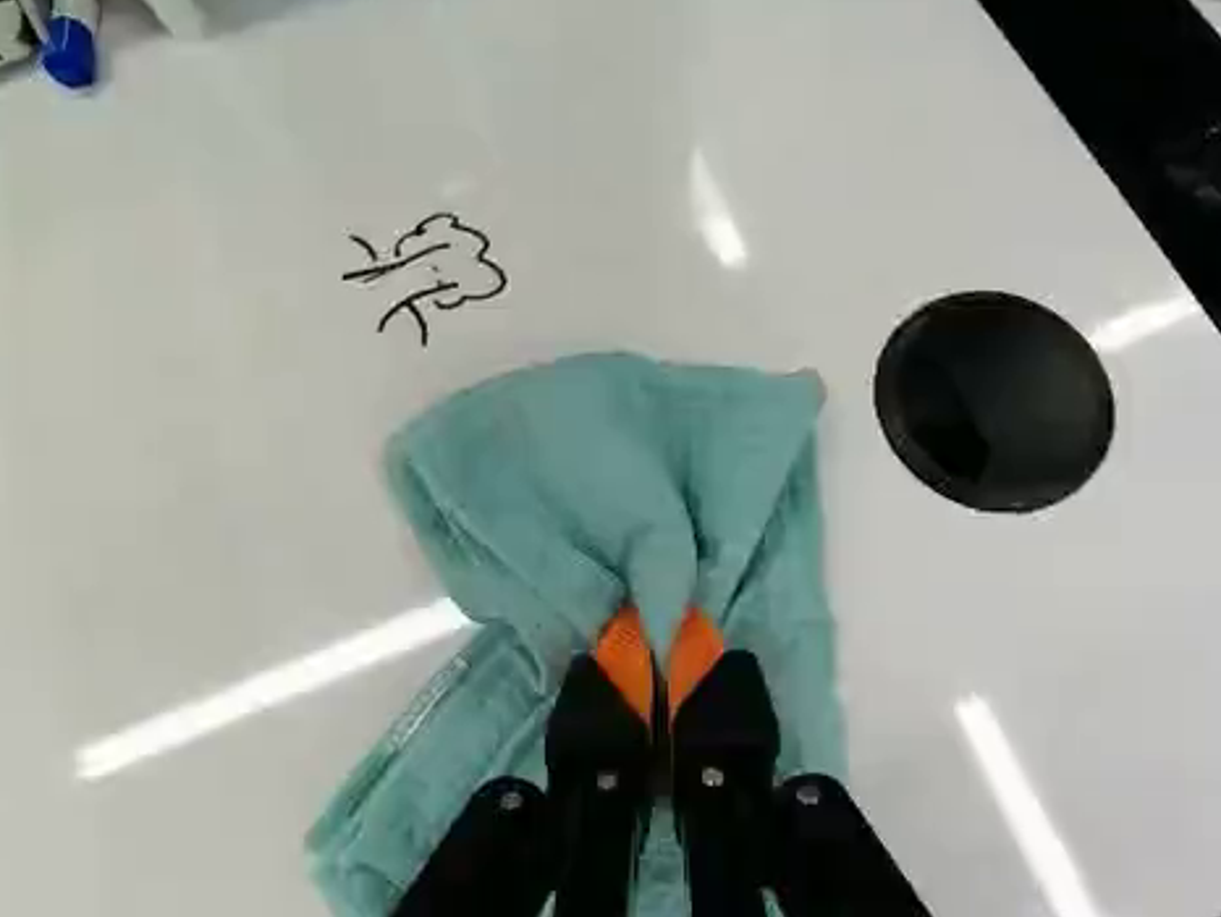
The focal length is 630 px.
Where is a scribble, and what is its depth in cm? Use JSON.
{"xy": [431, 276], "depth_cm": 25.3}
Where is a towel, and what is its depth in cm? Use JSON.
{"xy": [590, 472], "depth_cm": 19.9}
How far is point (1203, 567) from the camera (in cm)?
22.3
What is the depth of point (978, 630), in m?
0.218
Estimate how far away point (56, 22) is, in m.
0.266
